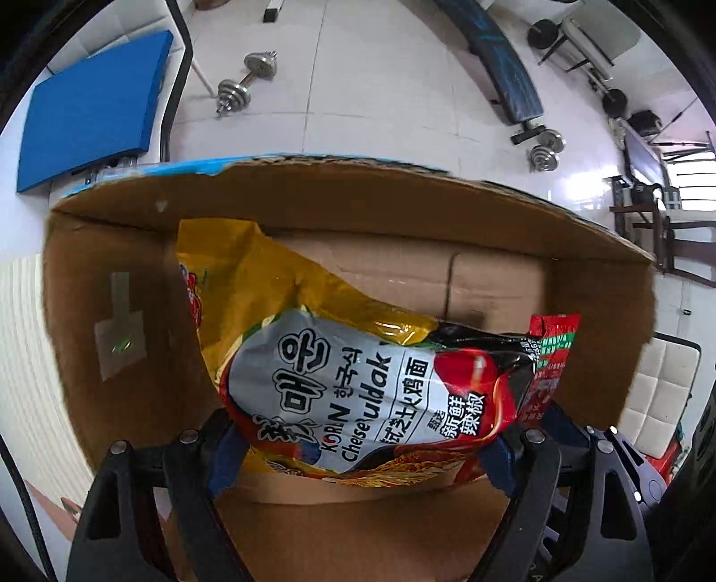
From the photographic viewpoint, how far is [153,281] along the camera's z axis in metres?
0.137

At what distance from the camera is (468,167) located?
93.5 centimetres

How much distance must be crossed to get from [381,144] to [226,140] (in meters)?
0.560

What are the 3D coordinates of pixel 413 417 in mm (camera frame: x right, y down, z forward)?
(15, 32, 71)

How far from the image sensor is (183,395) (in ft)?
0.554

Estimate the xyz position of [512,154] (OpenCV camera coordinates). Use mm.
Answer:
(683, -664, 964)

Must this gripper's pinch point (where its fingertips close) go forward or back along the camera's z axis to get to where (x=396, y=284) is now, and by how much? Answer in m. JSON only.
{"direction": "forward", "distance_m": 0.049}

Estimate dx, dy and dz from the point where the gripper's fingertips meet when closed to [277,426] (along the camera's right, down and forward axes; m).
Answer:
(-0.024, 0.002, -0.058)

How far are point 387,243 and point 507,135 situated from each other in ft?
4.094

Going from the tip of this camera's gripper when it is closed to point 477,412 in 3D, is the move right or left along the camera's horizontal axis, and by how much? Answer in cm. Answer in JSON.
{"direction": "right", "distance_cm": 3.5}

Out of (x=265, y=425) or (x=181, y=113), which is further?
(x=181, y=113)

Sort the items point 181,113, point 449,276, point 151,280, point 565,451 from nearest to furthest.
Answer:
point 565,451 < point 151,280 < point 449,276 < point 181,113

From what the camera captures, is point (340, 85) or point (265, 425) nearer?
point (265, 425)

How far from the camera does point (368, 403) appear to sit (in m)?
0.071

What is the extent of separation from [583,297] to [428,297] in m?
0.139

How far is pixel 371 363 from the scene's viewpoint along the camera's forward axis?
2.75 inches

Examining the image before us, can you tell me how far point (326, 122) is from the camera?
82.9 centimetres

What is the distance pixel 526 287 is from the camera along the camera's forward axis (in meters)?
0.203

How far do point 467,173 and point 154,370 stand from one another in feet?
3.665

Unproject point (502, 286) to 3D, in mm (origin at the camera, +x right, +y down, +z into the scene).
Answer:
(113, -13, 197)

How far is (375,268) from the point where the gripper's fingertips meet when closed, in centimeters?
7.3

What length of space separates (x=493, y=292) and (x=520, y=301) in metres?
0.032

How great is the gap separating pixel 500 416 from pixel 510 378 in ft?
0.040

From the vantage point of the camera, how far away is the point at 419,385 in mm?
71

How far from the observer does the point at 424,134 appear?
89.4cm

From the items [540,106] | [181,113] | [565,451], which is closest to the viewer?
[565,451]

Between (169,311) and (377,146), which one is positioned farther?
(377,146)
